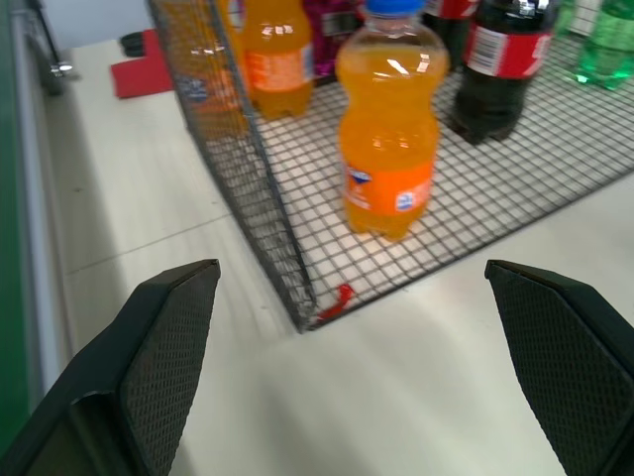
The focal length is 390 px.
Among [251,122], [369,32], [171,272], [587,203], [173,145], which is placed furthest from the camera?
[173,145]

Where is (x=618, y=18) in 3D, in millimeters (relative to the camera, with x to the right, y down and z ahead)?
(277, -203, 356)

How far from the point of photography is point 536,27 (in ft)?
0.890

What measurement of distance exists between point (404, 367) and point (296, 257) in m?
0.103

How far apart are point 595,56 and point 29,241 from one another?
1.649 ft

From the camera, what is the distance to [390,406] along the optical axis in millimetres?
208

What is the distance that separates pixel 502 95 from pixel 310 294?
24.4cm

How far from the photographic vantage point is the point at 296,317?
244 millimetres

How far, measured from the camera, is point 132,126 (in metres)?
0.390

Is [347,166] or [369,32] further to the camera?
[347,166]

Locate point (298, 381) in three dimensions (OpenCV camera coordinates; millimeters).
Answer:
(-10, 80, 219)

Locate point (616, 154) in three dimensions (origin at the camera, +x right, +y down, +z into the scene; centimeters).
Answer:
(25.9, -7.4, 33.5)

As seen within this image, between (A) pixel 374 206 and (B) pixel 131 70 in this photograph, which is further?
(B) pixel 131 70

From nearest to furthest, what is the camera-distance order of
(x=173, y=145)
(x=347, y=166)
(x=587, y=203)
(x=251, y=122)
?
(x=251, y=122), (x=347, y=166), (x=587, y=203), (x=173, y=145)

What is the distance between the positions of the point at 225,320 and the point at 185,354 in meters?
0.172

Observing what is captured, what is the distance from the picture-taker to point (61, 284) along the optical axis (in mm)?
190

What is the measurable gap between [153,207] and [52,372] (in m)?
0.184

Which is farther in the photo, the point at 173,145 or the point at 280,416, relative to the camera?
the point at 173,145

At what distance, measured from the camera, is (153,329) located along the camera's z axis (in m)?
0.066

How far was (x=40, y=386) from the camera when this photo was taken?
0.150m

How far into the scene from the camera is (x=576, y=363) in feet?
0.225

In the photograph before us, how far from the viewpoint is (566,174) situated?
321mm

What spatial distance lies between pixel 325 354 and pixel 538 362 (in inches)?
6.26
